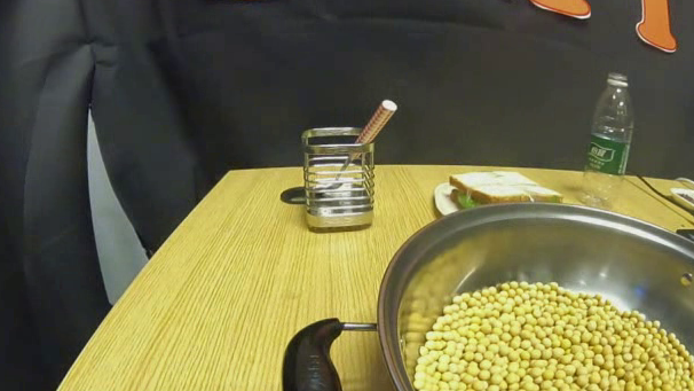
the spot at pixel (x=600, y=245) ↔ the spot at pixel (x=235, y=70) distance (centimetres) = 64.8
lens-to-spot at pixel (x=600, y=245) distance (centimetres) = 25.7
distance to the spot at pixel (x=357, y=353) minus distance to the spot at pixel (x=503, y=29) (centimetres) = -37.3
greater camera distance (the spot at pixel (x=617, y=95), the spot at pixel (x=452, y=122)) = spot at pixel (x=452, y=122)
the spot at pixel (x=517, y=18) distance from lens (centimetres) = 57.3
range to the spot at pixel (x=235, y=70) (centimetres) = 63.5
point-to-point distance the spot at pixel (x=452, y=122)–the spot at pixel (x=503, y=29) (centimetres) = 24.0
